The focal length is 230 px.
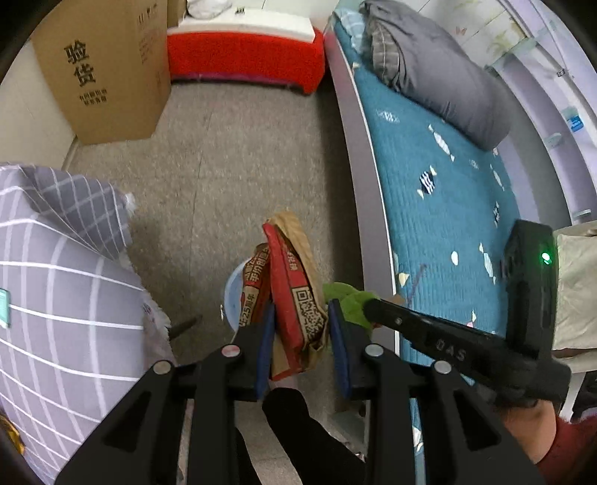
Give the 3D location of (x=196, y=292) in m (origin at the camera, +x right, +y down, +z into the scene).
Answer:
(-0.366, 0.150, 0.741)

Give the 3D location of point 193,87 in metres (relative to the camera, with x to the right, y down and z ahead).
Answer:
(-0.576, -0.870, 0.901)

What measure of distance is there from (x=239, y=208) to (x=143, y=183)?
0.436 metres

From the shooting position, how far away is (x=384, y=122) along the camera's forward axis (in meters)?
0.612

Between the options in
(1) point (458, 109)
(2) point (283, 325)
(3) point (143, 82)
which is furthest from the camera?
(1) point (458, 109)

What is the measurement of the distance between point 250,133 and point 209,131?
19.2 cm

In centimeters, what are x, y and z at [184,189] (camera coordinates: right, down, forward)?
(-45.5, -23.6, 80.1)

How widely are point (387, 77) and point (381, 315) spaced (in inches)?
34.52

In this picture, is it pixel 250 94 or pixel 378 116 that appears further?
pixel 250 94

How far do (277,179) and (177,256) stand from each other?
0.507 meters

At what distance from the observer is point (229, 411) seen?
5.3cm

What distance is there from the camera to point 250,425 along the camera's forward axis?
2.226 feet

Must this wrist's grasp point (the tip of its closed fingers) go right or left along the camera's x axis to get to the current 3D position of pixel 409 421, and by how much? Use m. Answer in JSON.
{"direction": "right", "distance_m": 0.030}

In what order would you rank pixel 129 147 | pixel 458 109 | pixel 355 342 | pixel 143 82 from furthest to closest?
1. pixel 129 147
2. pixel 458 109
3. pixel 143 82
4. pixel 355 342

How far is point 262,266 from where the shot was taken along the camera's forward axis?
136 mm

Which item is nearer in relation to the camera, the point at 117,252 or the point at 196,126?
the point at 117,252

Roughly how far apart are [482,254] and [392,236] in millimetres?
460

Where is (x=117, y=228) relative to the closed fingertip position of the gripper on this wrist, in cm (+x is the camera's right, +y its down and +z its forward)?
(-31.7, -7.1, 17.2)

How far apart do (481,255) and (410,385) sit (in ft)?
2.801

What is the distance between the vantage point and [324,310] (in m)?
0.115

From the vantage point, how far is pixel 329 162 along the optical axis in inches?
40.58

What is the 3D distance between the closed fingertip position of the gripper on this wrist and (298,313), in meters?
0.019

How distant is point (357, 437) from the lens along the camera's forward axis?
1.841 ft

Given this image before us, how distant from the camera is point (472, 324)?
56.0cm

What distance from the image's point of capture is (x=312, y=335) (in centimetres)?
10.8

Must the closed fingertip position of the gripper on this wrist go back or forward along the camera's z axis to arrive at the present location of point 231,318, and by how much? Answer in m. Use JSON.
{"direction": "forward", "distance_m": 0.387}

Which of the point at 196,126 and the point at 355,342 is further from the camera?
the point at 196,126
